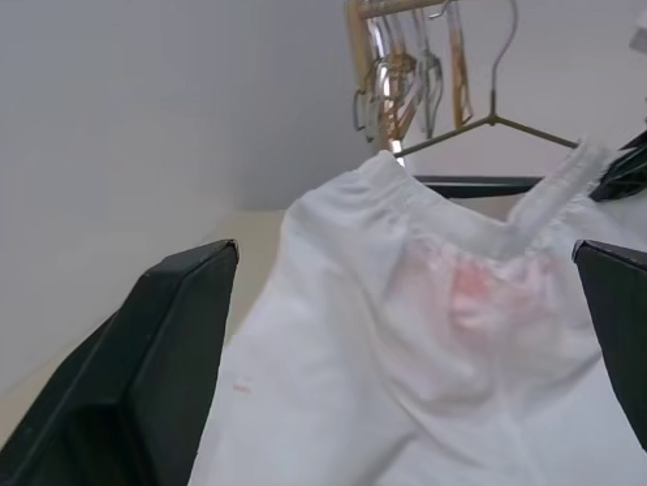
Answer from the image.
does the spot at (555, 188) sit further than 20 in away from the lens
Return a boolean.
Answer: False
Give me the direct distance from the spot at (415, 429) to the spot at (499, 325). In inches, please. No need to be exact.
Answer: Looks like 3 in.
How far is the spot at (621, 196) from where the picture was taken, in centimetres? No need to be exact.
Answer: 35 cm.
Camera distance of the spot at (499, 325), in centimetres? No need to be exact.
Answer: 34 cm, roughly.
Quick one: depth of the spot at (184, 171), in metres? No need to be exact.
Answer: The depth is 0.77 m.
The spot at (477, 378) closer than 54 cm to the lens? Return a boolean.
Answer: True
